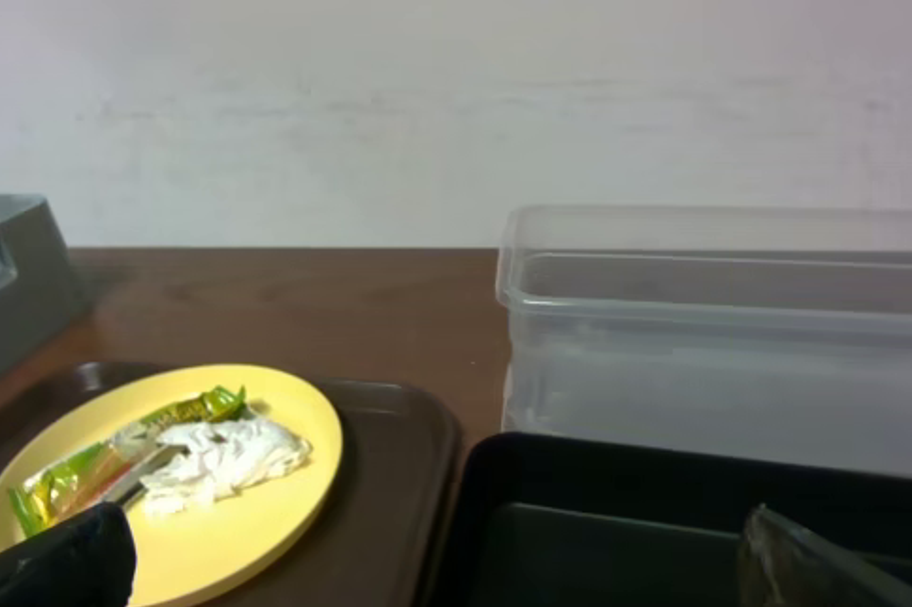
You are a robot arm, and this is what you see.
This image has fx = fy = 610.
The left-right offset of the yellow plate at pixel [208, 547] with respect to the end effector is 10.8 cm to the left.
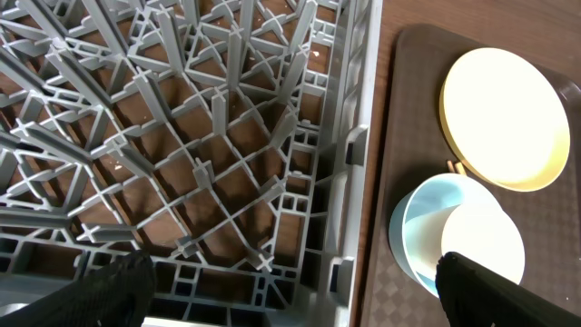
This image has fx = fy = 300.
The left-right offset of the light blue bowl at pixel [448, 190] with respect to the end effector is 16.1 cm to the right.
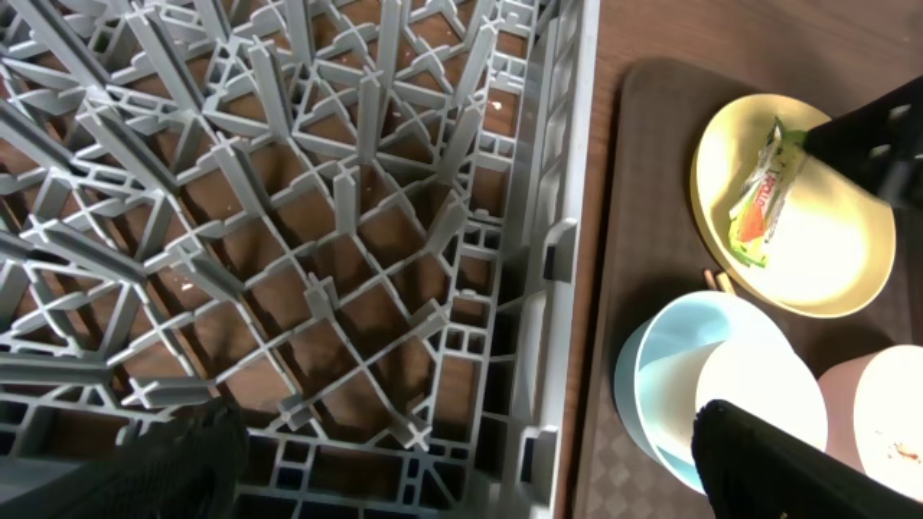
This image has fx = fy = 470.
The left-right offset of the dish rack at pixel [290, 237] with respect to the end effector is 10.7 cm to the left.
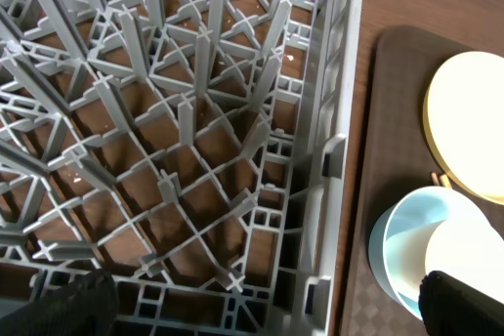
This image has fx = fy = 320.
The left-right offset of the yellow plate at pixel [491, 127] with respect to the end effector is 27.1 cm to the right.
